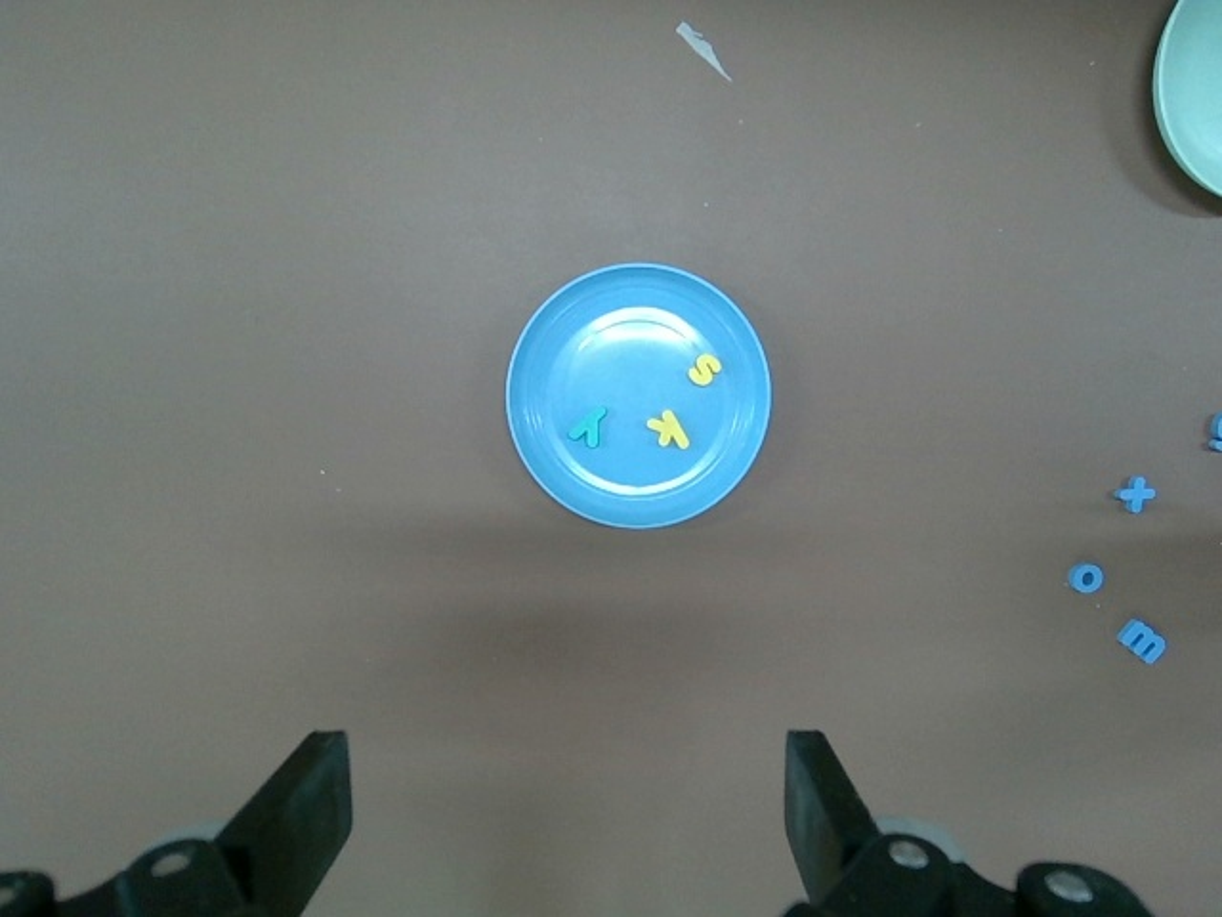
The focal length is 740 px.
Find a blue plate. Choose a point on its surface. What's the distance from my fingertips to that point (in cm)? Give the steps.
Where the fingertips would meet: at (570, 746), depth ≈ 16.4 cm
Blue plate: at (638, 390), depth ≈ 56.9 cm
Ahead = object depth − fingertip depth = 56.9 − 16.4 = 40.5 cm
Right of the fingertips ≈ 2.7 cm
Down from the fingertips ≈ -12.1 cm
Straight-line distance = √(ahead² + right² + down²) = √(40.5² + 2.7² + (-12.1)²) = 42.4 cm
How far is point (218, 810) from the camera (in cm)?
60.9
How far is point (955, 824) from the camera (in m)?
0.635
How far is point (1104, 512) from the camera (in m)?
0.604
